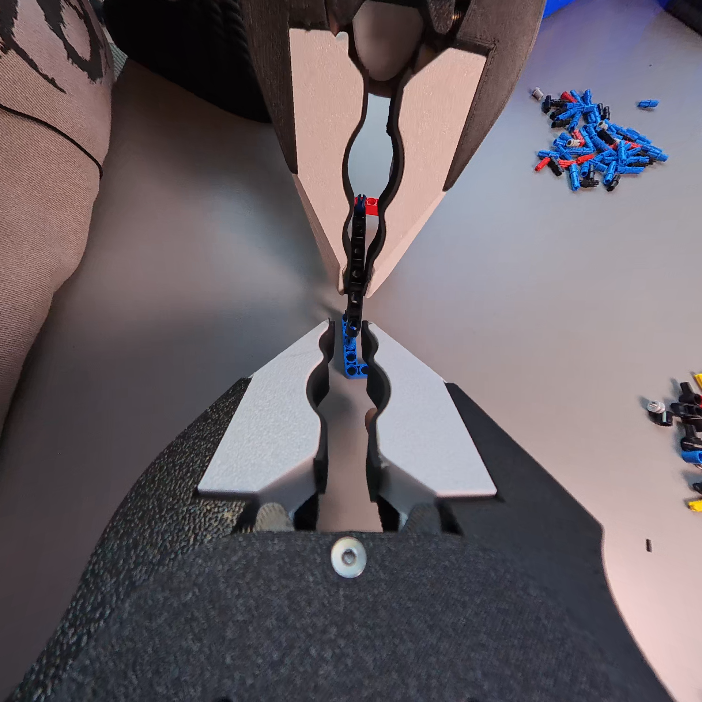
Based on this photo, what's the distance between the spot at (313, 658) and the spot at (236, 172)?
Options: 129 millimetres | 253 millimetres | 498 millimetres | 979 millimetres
253 millimetres
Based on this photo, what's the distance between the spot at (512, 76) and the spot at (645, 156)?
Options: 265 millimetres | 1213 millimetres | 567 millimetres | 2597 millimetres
265 millimetres
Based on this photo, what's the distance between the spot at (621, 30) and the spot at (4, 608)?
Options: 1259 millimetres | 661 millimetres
661 millimetres
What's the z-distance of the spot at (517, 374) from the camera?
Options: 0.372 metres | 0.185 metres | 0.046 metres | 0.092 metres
0.185 metres
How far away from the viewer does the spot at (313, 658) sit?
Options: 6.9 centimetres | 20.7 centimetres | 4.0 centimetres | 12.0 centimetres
4.0 centimetres
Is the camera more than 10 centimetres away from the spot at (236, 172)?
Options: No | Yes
Yes
